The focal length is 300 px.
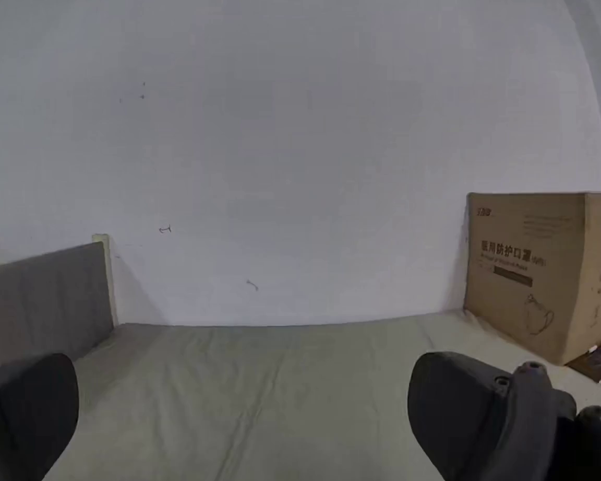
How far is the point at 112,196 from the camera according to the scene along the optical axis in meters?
1.017

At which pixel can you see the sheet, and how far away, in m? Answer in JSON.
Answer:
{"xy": [228, 410], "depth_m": 0.610}

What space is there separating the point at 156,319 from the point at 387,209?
1034 millimetres

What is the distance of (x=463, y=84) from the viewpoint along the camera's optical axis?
1106 mm

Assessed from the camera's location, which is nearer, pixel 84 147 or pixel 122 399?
pixel 122 399

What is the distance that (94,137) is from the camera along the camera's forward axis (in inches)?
38.29

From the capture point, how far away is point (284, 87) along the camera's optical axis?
103.6cm

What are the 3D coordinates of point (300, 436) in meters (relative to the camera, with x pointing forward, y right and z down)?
(0.536, 0.017, 0.406)

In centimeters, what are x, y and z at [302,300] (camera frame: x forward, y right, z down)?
(114.9, 1.1, 23.4)

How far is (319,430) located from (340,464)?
0.352ft

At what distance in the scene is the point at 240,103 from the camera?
1026mm

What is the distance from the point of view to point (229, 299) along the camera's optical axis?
1120 millimetres

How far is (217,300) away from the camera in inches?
43.97

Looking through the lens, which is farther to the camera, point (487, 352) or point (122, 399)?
point (487, 352)

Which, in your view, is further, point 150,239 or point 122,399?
point 150,239

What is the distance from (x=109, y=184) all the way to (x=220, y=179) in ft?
1.545

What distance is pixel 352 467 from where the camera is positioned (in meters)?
0.447

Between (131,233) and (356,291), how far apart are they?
3.049ft
